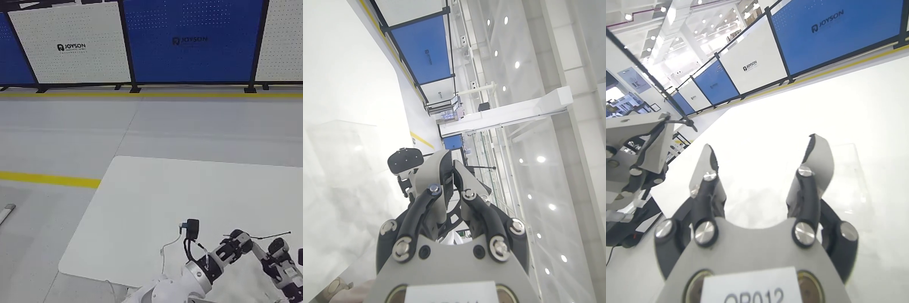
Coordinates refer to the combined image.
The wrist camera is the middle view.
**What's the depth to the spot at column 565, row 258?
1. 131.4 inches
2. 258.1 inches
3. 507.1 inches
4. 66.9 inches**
1.

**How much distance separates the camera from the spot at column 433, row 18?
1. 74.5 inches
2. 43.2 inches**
1.

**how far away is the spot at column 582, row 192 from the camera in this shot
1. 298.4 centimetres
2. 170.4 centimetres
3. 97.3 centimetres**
1.

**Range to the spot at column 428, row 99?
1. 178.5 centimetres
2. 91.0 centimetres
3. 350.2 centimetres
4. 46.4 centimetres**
3.

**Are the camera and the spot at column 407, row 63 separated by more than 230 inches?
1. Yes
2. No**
2.

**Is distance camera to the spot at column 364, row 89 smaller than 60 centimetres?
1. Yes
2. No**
1.

